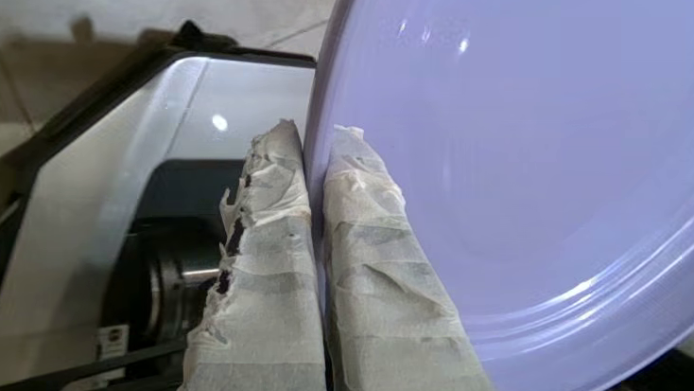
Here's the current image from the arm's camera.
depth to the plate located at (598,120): 194 mm
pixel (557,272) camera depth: 208 mm
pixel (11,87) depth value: 622 mm
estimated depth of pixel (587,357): 210 mm
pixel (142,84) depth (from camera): 471 mm
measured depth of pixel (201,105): 505 mm
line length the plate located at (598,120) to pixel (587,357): 76 mm
